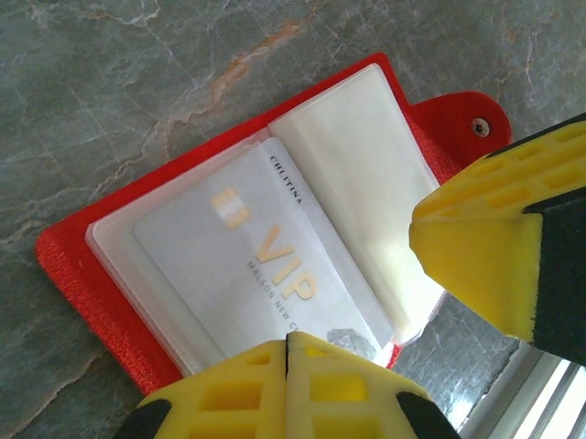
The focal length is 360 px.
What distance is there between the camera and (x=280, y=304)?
111mm

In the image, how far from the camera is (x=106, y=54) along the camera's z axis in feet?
0.336

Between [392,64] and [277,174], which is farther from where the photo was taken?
[392,64]

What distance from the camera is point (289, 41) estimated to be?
14.0 cm

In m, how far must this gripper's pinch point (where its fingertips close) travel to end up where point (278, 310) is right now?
0.019

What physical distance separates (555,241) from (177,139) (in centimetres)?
10.3

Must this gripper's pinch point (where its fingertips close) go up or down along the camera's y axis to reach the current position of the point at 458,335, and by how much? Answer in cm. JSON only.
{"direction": "down", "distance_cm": 2.1}

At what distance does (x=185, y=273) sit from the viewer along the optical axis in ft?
0.319

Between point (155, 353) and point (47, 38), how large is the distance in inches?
3.48

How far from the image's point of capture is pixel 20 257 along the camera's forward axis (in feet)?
0.282

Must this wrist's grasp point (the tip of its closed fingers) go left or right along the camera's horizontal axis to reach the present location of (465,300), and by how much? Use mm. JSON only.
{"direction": "right", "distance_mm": 48}

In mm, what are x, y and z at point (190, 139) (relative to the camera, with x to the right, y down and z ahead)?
(-31, -25, 113)

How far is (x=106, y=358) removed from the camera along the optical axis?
0.305 ft

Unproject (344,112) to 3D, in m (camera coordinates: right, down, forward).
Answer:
(0.021, -0.040, 0.133)

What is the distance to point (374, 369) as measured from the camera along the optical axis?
0.071m

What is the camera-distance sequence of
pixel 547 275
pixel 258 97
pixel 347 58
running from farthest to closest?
pixel 347 58 → pixel 258 97 → pixel 547 275

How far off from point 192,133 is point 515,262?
0.096 meters

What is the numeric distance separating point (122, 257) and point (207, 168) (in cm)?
3.5

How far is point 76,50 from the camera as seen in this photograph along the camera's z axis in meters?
0.098

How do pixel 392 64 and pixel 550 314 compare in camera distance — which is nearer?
pixel 550 314

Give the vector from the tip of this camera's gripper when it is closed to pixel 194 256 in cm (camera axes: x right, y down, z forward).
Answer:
(-2.7, -2.5, 0.6)

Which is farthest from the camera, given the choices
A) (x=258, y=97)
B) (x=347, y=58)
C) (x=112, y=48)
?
(x=347, y=58)

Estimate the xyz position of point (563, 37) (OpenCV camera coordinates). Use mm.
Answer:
(230, -154, 300)

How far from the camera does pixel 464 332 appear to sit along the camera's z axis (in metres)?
0.175

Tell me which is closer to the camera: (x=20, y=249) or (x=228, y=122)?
(x=20, y=249)

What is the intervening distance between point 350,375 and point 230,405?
24mm

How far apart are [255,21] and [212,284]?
0.097 metres
